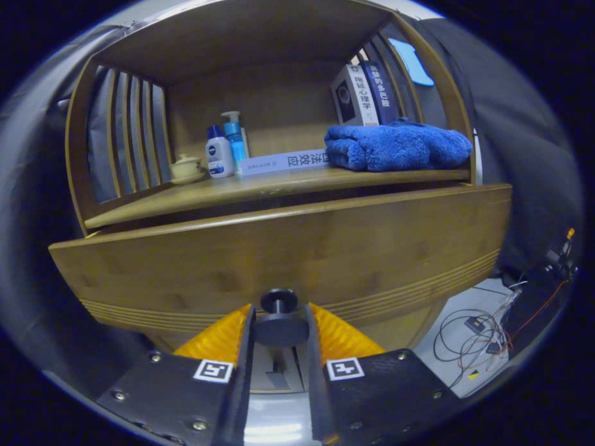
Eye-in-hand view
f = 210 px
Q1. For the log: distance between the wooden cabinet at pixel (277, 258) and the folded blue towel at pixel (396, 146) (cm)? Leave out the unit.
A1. 17.8

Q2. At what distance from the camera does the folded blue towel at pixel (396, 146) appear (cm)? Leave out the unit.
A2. 19.3

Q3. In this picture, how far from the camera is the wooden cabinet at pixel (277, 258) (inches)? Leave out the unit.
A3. 5.7

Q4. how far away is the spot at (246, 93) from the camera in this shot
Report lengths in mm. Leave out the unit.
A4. 467

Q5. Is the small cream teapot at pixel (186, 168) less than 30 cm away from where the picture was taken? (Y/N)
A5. N

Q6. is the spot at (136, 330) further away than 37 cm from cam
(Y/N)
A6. N

